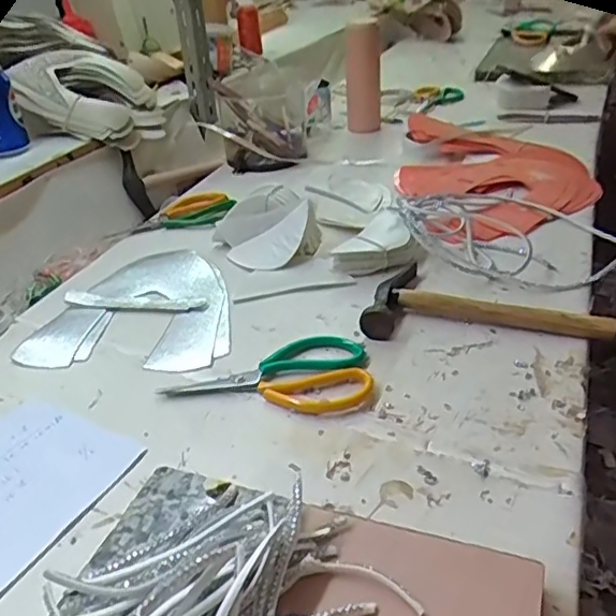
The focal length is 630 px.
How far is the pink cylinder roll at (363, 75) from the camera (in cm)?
113.4
